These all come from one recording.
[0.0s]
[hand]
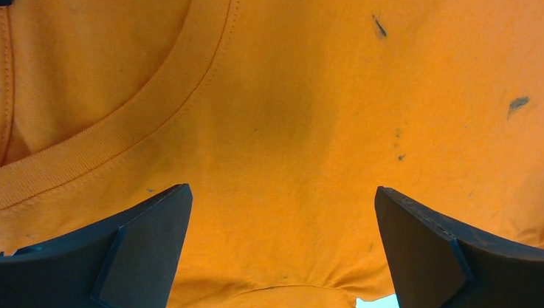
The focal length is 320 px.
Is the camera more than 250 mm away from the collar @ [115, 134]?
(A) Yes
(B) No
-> B
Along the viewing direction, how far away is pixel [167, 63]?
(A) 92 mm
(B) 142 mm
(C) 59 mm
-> B
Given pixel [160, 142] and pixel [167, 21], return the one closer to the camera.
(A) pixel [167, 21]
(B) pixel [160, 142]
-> A
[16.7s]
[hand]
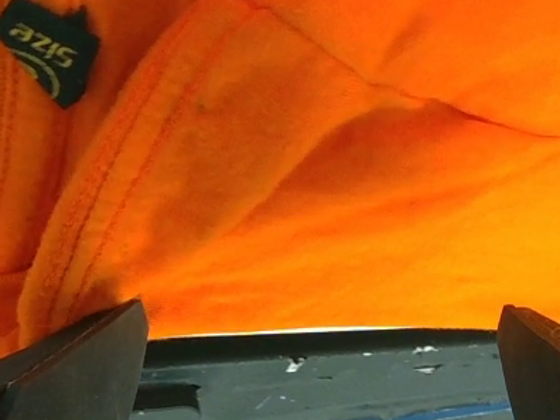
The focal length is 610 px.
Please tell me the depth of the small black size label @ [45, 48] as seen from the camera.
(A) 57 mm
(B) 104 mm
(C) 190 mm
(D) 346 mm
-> B
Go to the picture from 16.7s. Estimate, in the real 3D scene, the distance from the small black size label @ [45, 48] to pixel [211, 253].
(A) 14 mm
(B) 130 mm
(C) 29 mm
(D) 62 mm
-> D
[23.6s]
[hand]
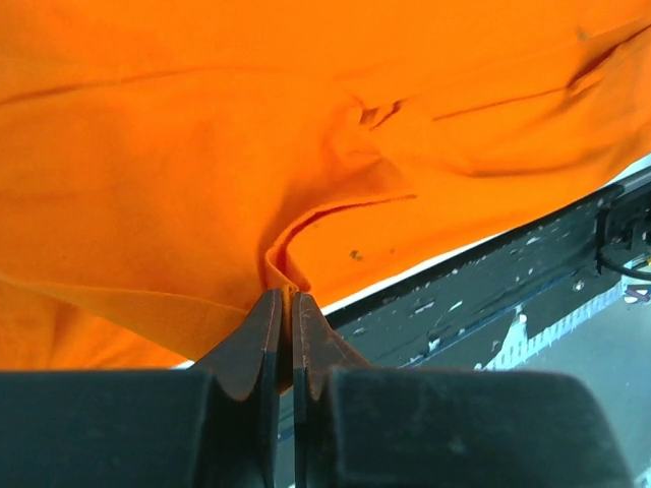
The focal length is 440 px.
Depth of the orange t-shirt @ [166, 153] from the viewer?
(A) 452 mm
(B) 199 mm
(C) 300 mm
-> B
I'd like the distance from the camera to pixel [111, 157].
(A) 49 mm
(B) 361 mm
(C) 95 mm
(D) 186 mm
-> D
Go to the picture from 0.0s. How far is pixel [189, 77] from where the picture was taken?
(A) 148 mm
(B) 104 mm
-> A
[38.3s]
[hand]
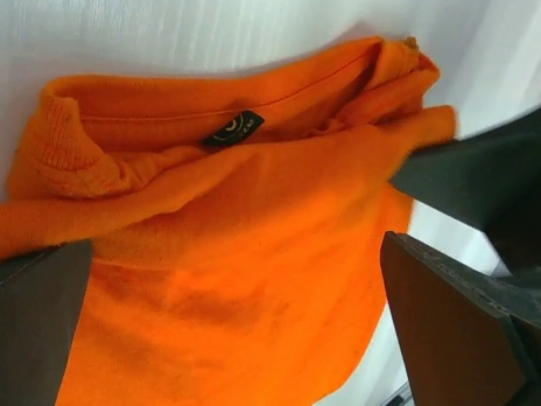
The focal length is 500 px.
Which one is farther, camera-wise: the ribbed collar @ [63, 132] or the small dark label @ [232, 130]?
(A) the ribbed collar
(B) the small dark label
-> B
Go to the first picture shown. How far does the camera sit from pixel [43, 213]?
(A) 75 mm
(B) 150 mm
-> B
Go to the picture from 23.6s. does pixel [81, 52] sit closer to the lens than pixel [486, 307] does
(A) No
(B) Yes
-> B
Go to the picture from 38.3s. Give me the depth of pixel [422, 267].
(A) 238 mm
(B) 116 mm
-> B
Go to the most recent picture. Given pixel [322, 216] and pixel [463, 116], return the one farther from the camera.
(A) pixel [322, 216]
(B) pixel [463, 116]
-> B
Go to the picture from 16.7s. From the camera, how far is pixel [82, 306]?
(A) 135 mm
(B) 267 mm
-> A
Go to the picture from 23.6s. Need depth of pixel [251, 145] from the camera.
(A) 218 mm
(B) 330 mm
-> A
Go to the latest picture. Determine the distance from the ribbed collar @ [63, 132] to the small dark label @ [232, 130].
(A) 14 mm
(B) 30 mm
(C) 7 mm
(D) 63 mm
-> D
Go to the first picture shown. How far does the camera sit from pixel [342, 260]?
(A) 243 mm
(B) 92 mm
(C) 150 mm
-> A
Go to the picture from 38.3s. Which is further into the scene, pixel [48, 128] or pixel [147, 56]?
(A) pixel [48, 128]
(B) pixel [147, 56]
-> B
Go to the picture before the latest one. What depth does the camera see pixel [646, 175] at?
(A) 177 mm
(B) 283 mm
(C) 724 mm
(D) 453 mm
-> D
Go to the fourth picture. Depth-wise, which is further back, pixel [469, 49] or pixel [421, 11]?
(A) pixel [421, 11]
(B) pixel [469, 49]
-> B
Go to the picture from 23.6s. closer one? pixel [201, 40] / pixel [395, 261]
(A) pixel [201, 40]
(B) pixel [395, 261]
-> A
